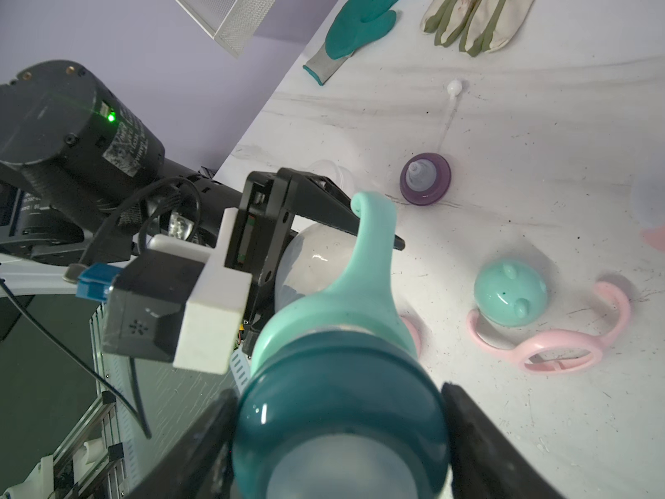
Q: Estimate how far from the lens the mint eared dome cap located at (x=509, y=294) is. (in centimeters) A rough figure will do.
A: 27
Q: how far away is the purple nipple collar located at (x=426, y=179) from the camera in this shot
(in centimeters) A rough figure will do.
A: 35
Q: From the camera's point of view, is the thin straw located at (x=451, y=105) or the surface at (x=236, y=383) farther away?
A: surface at (x=236, y=383)
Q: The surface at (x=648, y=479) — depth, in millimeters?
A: 235
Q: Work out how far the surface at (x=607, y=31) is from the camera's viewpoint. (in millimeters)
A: 303
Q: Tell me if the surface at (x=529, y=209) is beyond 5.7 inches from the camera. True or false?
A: True.
